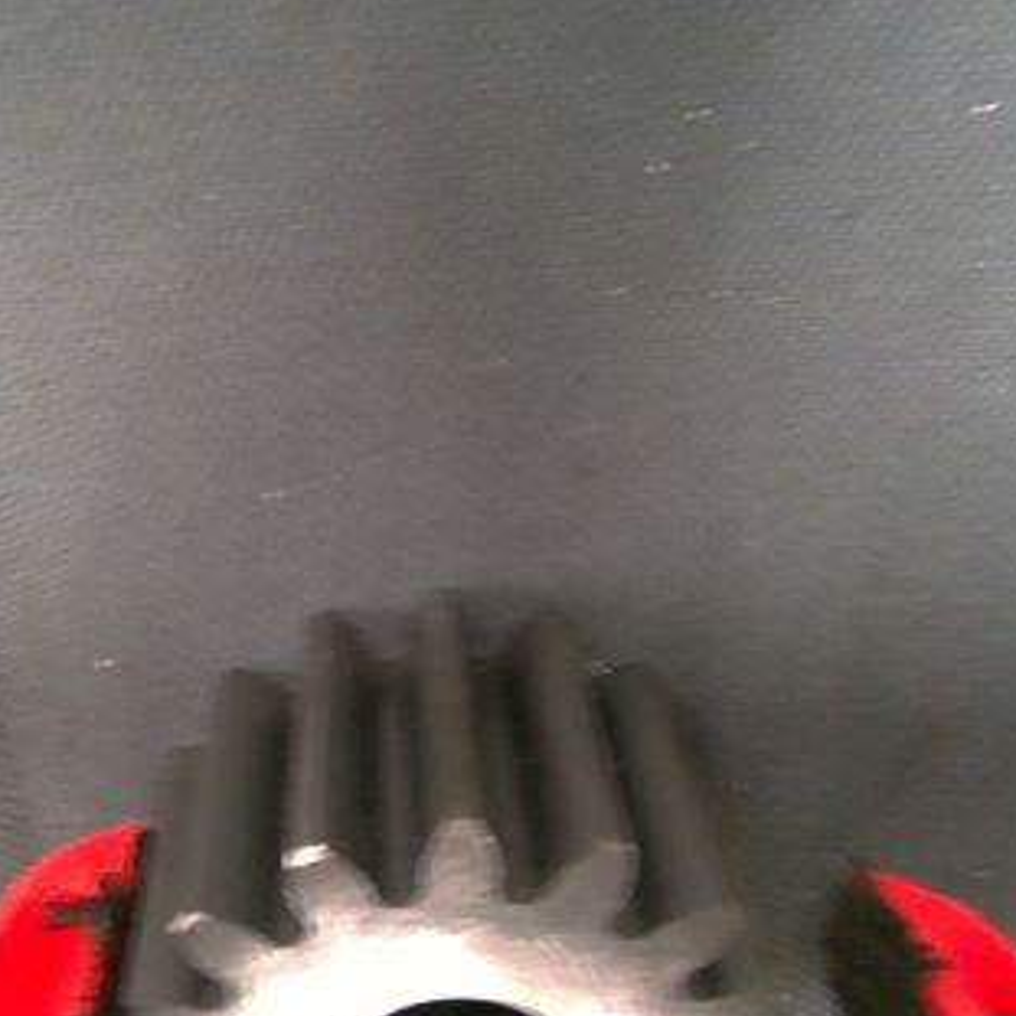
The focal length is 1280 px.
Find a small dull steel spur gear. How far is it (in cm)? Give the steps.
Location: (439, 922)
Endpoints: (126, 977), (729, 904)
Apparent size = sqrt((729 - 126)^2 + (977 - 904)^2) = 607 px
Actual size: about 3.6 cm
Distance from the camera = focal length * actual size / apparent size = 1280 * 3.6 / 607 = 7.6 cm
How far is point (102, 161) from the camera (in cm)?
7.3
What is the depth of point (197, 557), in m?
0.088
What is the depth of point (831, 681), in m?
0.097
